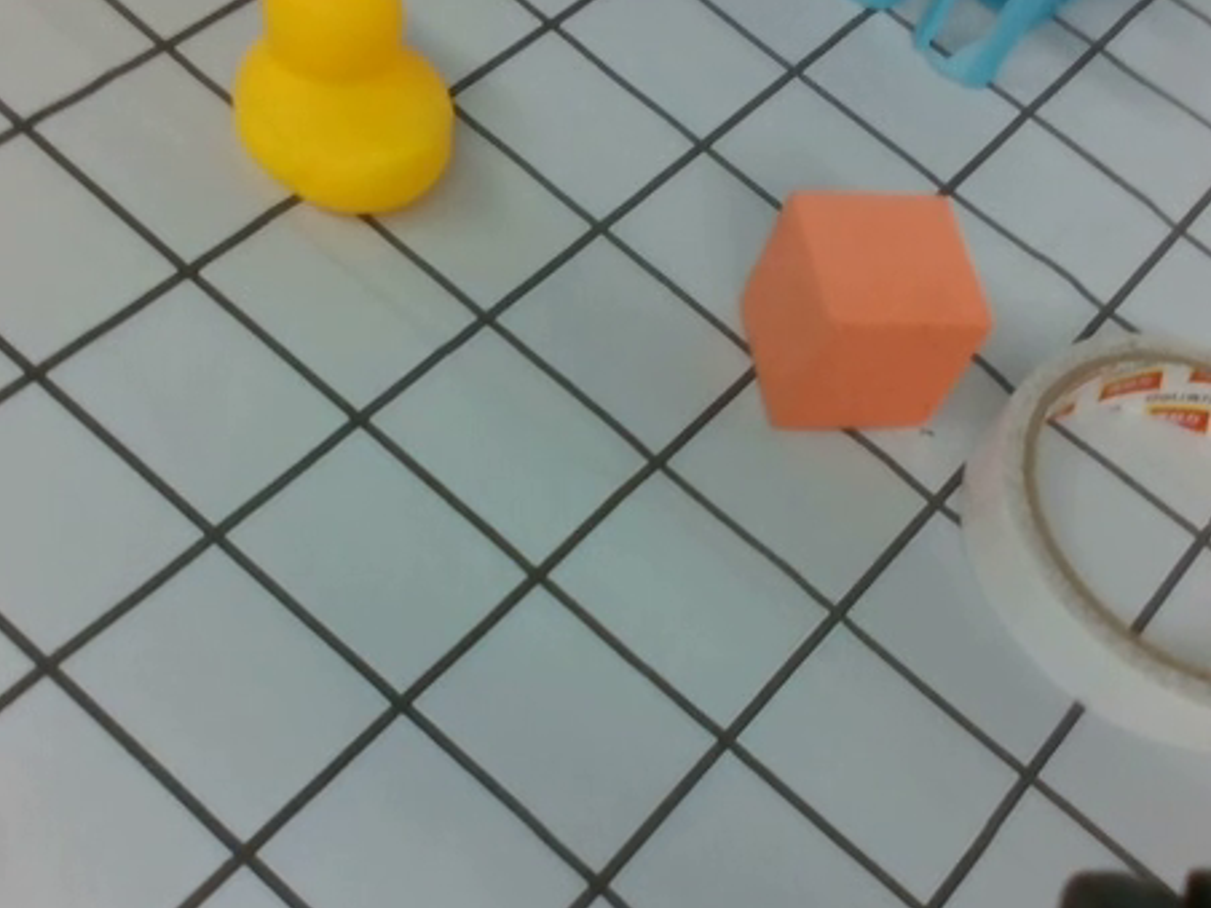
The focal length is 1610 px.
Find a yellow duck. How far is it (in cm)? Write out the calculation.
Position in the image: (344, 113)
Edges: (239, 127), (406, 48)
Span in the image = √((406 − 239)² + (127 − 48)²) = 185 px
Physical span ≈ 4.0 cm
Depth = focal length × physical span ÷ span in the image = 1610 × 4.0 ÷ 185 = 34.8 cm
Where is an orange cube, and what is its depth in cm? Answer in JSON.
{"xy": [866, 314], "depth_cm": 32.3}
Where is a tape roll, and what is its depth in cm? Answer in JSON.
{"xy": [1182, 703], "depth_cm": 32.2}
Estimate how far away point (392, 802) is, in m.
0.29
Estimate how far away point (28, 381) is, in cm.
31.6
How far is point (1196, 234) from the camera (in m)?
0.42
